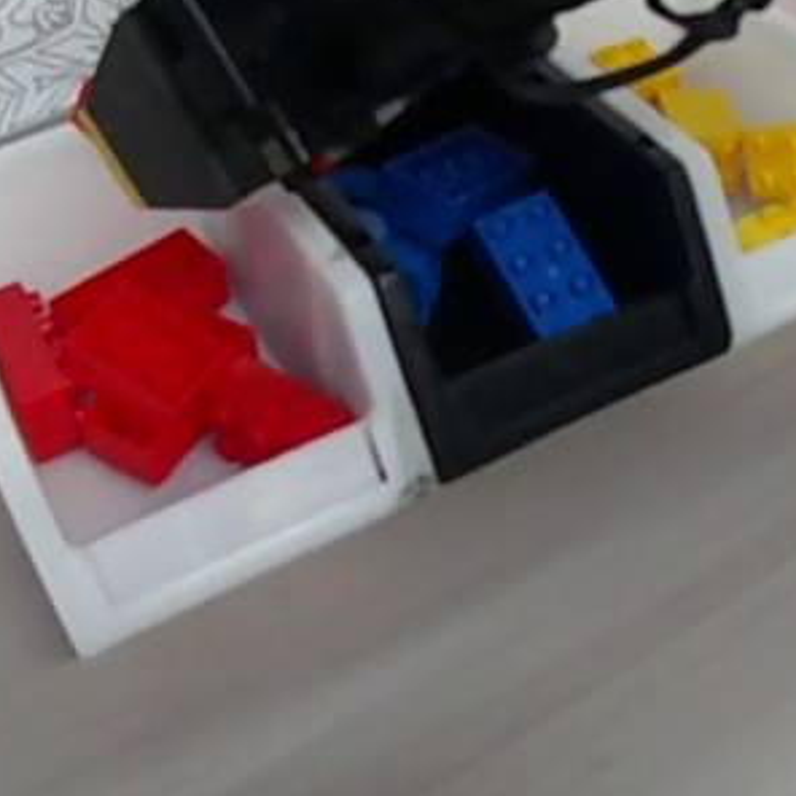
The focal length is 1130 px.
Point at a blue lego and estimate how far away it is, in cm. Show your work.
Pixel: (533, 251)
Edges: (508, 288), (580, 245)
Apparent size = √((580 − 508)² + (288 − 245)²) = 84 px
Real size ≈ 3.1 cm
Distance = focal length × real size / apparent size = 1130 × 3.1 / 84 = 41.7 cm
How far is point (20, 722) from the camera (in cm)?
31.2
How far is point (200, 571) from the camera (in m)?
0.311
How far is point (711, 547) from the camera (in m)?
0.366
